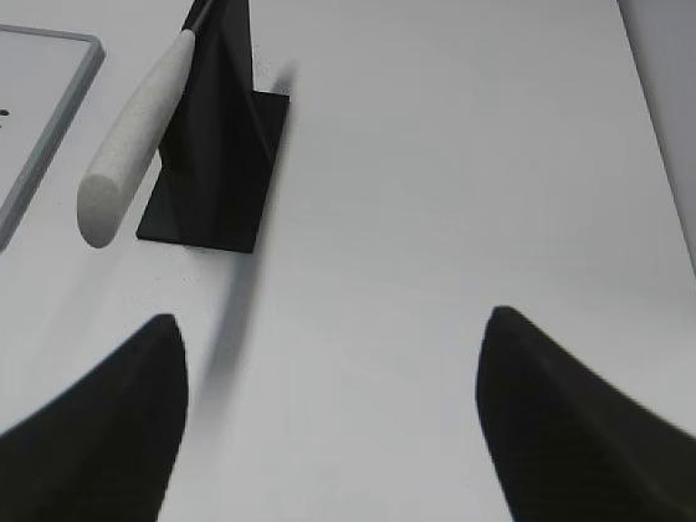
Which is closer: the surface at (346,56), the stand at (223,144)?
stand at (223,144)

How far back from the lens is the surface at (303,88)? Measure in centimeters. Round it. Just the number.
51

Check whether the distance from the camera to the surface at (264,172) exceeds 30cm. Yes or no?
Yes

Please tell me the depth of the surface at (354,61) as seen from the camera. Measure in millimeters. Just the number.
531

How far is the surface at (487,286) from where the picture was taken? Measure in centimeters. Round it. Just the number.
41

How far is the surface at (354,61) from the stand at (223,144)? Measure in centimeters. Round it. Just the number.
18

